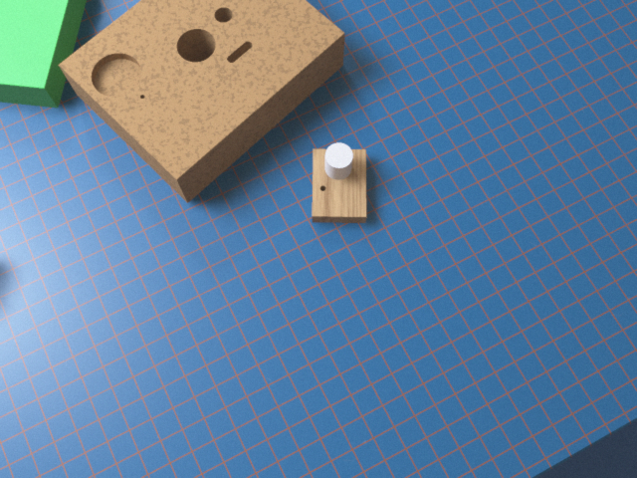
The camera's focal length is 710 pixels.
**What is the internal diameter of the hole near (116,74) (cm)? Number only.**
4.7

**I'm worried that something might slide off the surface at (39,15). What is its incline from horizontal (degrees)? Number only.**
0

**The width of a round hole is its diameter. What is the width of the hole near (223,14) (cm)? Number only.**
1.8

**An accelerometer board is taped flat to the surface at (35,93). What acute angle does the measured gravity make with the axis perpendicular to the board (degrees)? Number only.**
90

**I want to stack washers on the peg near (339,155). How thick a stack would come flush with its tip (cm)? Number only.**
2.7

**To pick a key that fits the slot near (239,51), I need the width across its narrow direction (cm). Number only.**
0.8

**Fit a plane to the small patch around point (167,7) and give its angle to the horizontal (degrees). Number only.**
0

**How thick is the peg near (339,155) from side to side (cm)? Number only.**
2.5

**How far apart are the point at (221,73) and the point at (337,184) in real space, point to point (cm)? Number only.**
15.0

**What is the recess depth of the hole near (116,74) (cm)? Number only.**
1.0

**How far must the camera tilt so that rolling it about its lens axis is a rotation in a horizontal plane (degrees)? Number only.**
19

